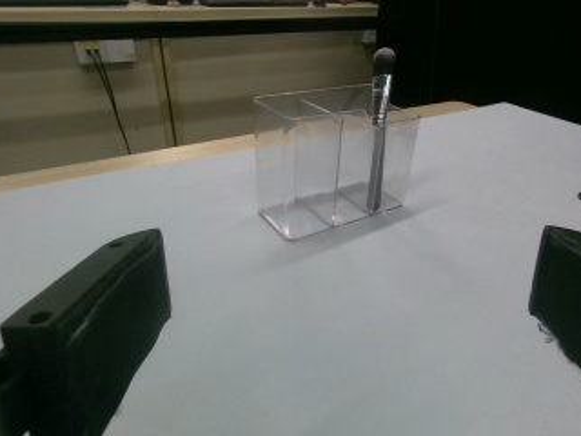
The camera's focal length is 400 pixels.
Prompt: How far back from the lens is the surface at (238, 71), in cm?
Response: approximately 155.5 cm

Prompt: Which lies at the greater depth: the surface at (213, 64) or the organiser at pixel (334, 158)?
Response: the surface at (213, 64)

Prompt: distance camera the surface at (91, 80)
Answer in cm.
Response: approximately 129.3 cm

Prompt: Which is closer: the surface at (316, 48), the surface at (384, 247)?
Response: the surface at (384, 247)

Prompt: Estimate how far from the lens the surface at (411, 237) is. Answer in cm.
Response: approximately 32.2 cm

